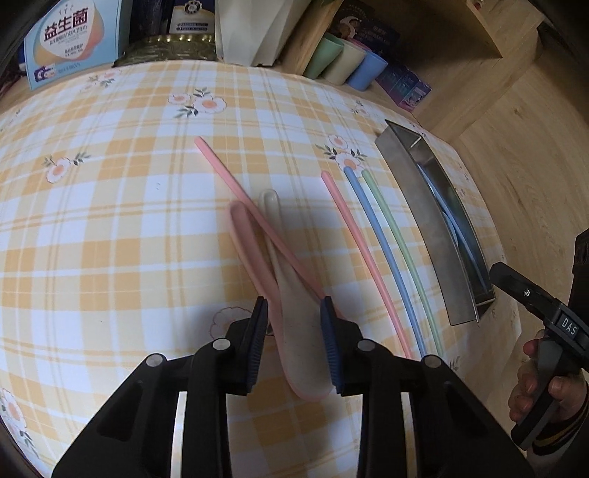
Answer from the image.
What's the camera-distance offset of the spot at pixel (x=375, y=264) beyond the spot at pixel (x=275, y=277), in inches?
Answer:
1.4
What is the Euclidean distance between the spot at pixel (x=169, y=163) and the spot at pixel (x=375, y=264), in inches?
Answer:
7.7
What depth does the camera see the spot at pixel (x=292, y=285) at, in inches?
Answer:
6.0
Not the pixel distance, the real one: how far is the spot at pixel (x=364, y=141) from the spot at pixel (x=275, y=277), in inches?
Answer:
9.3
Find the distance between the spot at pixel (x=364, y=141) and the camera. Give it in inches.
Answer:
11.0
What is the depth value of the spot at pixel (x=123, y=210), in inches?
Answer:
5.1
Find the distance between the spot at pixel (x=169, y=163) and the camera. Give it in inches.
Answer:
6.3
